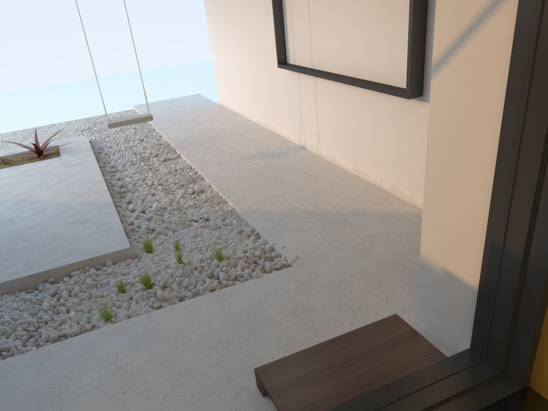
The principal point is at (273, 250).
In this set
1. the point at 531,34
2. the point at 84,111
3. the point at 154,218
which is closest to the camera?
the point at 531,34

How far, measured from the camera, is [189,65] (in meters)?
16.1

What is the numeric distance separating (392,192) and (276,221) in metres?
0.92

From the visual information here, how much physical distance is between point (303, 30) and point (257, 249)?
2173mm

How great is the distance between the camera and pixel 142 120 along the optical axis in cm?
489

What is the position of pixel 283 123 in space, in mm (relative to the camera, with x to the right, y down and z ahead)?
(99, -1343, 5002)

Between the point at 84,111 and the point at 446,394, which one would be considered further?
the point at 84,111

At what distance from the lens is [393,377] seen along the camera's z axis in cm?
182

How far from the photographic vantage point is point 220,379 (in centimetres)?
204

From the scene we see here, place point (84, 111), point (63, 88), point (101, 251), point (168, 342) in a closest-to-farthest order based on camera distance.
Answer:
point (168, 342) < point (101, 251) < point (84, 111) < point (63, 88)

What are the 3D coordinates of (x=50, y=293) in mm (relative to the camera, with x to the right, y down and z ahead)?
(-1310, 254, 2769)

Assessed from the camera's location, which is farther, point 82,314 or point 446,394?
point 82,314

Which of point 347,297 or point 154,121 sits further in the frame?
point 154,121

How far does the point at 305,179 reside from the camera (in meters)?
3.98

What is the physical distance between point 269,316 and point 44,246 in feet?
5.82

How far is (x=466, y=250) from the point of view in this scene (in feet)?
5.83

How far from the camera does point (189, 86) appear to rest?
12454mm

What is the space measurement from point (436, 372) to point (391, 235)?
53.0 inches

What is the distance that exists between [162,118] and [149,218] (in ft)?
10.9

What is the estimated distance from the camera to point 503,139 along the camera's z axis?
144 centimetres

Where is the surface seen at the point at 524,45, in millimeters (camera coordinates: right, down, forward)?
(682, -558, 1286)

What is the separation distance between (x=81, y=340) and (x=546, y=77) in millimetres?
2216

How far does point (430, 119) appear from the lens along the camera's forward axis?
1756 mm
